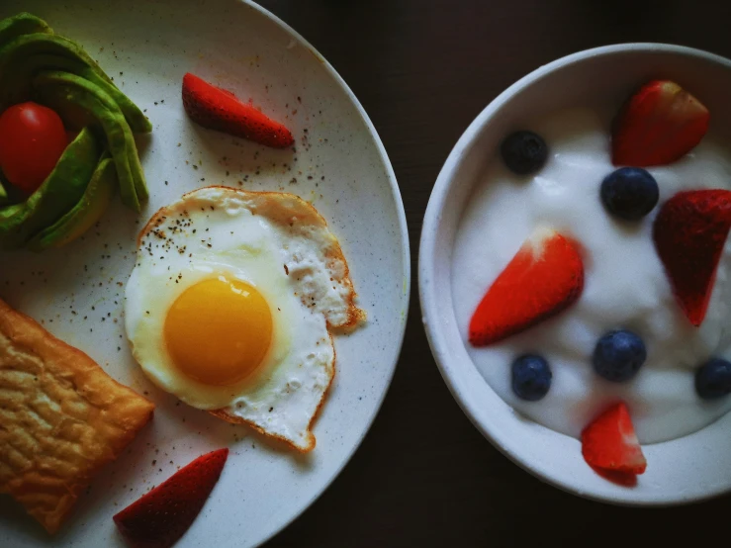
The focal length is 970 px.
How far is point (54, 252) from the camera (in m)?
0.33
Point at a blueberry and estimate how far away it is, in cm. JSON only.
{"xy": [629, 193], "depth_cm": 28.7}
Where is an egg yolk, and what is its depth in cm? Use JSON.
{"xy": [219, 330], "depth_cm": 32.3}
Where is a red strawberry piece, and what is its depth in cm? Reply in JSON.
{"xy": [529, 288], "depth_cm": 29.0}
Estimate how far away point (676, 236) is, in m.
0.29
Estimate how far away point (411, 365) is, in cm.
33.6
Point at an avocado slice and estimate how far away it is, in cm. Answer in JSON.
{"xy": [105, 117], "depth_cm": 32.0}
